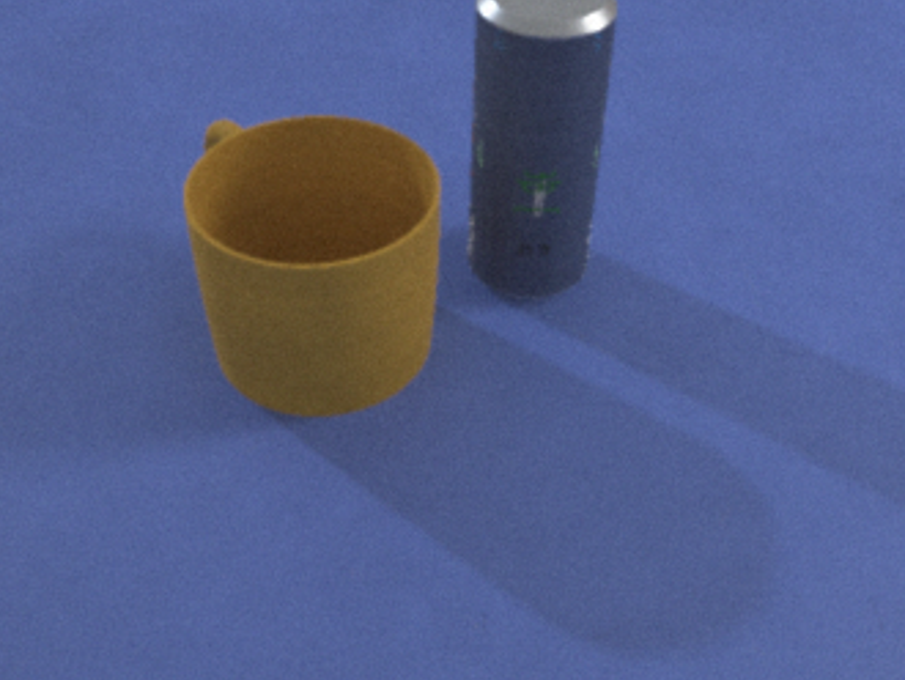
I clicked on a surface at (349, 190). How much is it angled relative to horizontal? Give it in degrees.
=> 88
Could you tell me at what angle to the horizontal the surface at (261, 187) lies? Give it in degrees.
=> 88
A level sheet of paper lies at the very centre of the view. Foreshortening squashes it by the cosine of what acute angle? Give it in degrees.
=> 46
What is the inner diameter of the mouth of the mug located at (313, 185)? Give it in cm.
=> 9.1
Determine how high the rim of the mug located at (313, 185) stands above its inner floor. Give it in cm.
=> 7.6
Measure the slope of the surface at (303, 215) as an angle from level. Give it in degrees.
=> 87
